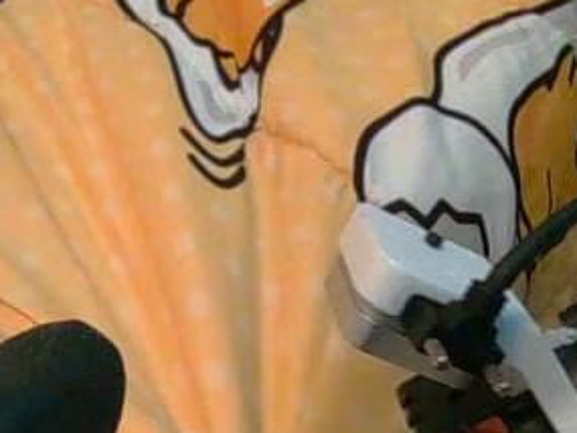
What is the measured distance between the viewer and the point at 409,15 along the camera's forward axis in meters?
0.492

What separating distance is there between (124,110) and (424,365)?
25.0 centimetres

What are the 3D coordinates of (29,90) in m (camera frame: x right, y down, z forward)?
(-0.133, -0.064, 0.441)

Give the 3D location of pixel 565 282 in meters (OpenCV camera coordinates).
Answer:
(0.200, 0.048, 0.588)

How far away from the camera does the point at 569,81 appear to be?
517 mm

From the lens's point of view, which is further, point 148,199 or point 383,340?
point 148,199

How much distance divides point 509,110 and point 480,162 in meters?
0.044

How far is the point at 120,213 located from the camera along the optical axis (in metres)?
0.373

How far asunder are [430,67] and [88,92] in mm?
184

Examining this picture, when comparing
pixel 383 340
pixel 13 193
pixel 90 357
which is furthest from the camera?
pixel 13 193

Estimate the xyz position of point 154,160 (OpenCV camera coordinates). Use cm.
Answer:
(-6.1, -2.5, 38.7)

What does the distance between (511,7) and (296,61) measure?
0.483 feet

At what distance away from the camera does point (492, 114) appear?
1.527 feet

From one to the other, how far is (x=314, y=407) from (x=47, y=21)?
0.278 m

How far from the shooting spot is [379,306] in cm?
19.8

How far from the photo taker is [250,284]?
37.8 centimetres

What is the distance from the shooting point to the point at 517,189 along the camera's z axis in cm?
46.0

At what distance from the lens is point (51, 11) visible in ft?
1.645

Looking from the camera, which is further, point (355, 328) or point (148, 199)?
point (148, 199)

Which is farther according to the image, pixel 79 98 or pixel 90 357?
pixel 79 98

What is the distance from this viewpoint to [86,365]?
0.088 metres

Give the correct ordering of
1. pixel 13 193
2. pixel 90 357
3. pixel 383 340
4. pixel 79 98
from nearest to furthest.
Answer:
1. pixel 90 357
2. pixel 383 340
3. pixel 13 193
4. pixel 79 98
